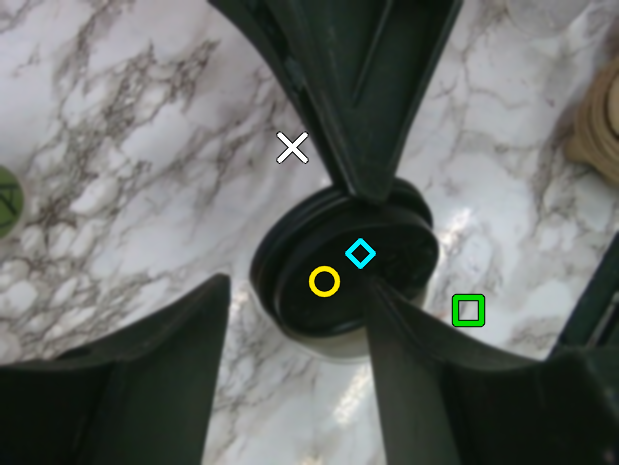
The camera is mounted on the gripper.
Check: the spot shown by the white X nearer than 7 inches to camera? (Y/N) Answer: N
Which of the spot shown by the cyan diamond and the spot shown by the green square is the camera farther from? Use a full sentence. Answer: When the spot shown by the cyan diamond and the spot shown by the green square are compared by camera distance, the farther is the spot shown by the green square.
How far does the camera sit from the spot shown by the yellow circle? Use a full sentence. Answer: From where the picture was taken, the spot shown by the yellow circle is about 6.2 inches away.
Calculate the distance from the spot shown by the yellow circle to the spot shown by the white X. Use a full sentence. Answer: distance from the spot shown by the yellow circle to the spot shown by the white X is roughly 7.2 inches
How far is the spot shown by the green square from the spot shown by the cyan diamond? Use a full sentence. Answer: Between the spot shown by the green square and the spot shown by the cyan diamond, the distance is 7.5 inches.
